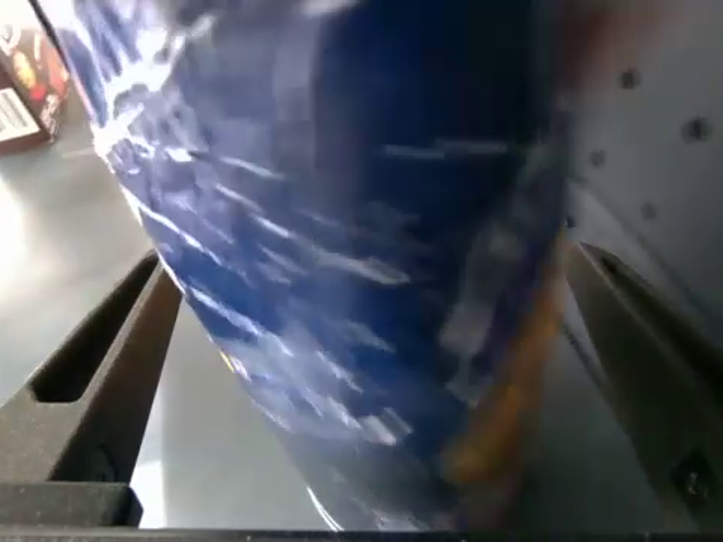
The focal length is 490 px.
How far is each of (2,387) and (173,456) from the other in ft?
0.265

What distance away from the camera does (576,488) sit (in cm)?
16.4

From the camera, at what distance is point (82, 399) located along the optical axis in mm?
76

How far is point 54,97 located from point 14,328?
0.179m

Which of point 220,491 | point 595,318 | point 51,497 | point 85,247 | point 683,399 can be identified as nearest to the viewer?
point 51,497

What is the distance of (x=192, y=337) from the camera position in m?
0.217

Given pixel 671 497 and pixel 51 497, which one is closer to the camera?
pixel 51 497

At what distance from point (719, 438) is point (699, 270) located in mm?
66

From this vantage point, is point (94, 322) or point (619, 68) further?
point (619, 68)

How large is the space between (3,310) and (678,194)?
0.266m

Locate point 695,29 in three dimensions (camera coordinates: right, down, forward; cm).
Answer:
(7.7, -5.6, 11.4)

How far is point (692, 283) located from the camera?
0.130 m

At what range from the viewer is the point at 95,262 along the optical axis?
0.781 feet

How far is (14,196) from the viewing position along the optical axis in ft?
0.887

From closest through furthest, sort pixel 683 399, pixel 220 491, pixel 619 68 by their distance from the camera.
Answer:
pixel 683 399 → pixel 619 68 → pixel 220 491

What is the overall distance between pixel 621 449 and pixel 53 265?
0.847 ft

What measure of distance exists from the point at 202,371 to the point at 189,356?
0.011 meters

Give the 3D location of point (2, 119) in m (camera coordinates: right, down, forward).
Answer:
(-0.210, -0.089, 0.278)

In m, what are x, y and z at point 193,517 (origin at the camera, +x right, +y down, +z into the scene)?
(-0.059, 0.086, 0.168)

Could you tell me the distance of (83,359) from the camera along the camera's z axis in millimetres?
86

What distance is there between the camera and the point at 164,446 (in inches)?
7.27

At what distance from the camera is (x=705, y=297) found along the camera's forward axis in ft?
0.417

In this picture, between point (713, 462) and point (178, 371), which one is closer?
point (713, 462)
